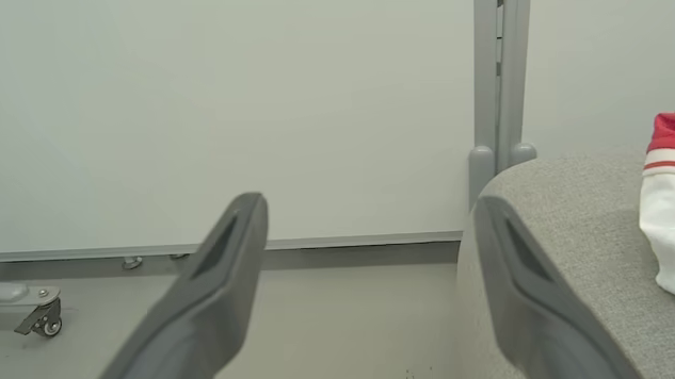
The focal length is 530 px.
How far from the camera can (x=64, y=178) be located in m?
0.926

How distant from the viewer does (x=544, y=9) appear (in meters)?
0.719

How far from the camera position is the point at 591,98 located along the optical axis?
769 mm

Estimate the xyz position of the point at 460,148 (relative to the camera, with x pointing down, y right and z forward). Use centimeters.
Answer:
(-6.5, 19.6, 83.0)

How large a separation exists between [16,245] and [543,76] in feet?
3.231

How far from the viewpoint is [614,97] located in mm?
765

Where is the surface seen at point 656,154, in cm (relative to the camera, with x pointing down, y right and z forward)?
(-2.3, 21.1, 33.9)

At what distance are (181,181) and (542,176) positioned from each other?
617 millimetres

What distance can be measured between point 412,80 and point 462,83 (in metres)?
0.076

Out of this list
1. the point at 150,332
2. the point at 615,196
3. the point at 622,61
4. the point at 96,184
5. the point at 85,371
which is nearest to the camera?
the point at 150,332

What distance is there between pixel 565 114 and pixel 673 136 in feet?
1.561

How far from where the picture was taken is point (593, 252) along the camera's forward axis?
38.0 cm

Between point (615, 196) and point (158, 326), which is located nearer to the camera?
point (158, 326)

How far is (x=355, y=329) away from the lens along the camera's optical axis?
2.749 feet

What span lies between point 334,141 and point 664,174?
1.843 feet

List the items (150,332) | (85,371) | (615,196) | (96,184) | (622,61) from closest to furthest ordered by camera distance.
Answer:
(150,332) < (615,196) < (622,61) < (85,371) < (96,184)

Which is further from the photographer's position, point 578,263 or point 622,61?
point 622,61

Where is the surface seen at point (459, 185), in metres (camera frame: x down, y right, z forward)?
(-0.006, 0.201, 0.860)

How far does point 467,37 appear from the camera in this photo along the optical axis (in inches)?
29.54

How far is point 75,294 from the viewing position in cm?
100.8

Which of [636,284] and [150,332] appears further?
[636,284]

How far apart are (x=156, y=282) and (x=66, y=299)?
0.166 metres

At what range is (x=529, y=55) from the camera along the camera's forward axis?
75.1 cm
